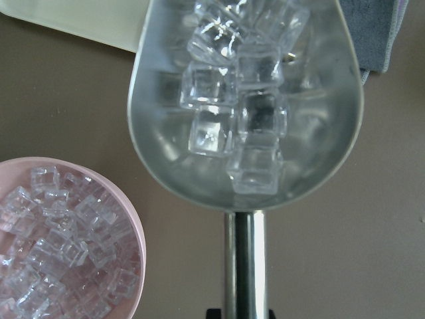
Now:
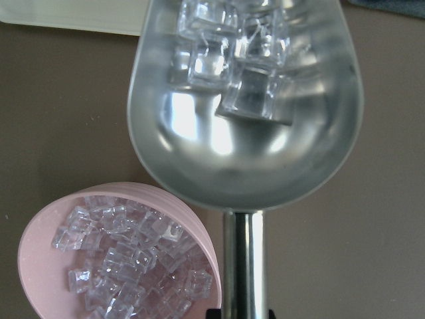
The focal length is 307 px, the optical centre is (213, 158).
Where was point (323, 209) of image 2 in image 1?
hidden
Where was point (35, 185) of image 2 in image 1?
out of view
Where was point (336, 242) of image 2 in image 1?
hidden
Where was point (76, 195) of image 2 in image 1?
[25, 159]
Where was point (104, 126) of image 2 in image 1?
[68, 121]
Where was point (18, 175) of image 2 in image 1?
out of view
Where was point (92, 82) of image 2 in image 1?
[68, 80]
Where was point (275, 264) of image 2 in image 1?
[203, 285]
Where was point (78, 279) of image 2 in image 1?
out of view
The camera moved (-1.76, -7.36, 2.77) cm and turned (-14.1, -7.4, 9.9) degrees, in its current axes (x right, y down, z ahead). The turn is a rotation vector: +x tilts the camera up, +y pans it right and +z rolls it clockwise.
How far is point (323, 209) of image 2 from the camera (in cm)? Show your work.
Match in image 1: hidden, so can't triangulate
Depth ≈ 34.2 cm
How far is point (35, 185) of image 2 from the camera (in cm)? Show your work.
Match in image 1: out of view, so can't triangulate
Depth ≈ 37.8 cm
